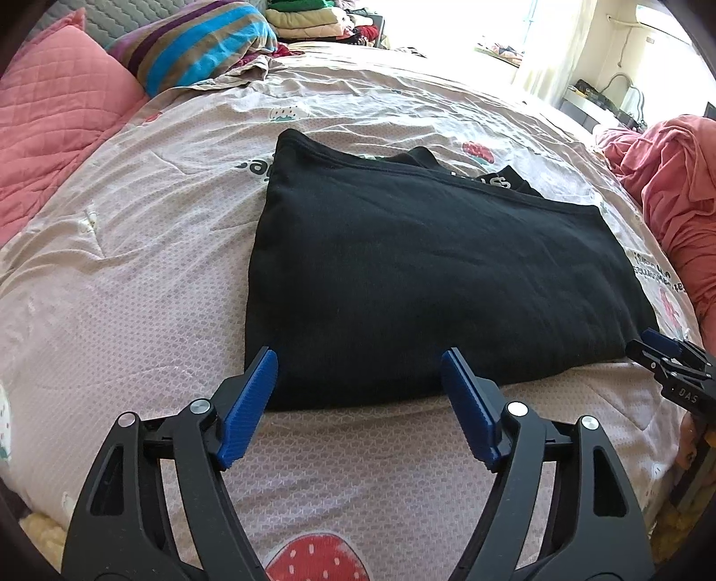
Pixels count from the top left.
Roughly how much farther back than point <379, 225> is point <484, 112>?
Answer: The offset in depth of point <484, 112> relative to point <379, 225> is 32.4 cm.
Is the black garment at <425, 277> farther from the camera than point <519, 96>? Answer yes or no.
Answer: no
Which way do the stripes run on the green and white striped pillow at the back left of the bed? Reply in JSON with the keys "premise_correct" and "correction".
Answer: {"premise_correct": false, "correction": "The striped pillow at the back left is not green and white; its stripes are blue, brown and purple."}
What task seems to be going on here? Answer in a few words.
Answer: Folding a piece of clothing
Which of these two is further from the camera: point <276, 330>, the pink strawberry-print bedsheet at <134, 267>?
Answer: Out of point <276, 330> and the pink strawberry-print bedsheet at <134, 267>, the one further from the camera is the pink strawberry-print bedsheet at <134, 267>.
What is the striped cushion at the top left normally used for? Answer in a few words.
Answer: Resting your head on
